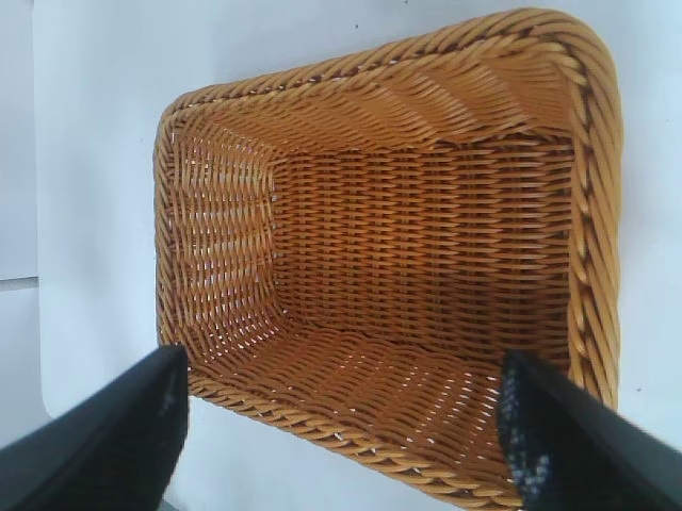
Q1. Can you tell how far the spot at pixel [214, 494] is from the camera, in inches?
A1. 18.1 inches

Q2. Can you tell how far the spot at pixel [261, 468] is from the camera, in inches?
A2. 16.6 inches

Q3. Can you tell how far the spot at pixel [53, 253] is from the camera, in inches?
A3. 25.7 inches

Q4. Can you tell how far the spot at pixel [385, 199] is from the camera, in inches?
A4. 13.5 inches

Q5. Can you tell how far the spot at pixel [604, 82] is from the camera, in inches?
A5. 6.9 inches

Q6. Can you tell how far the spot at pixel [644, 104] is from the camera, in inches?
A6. 9.9 inches

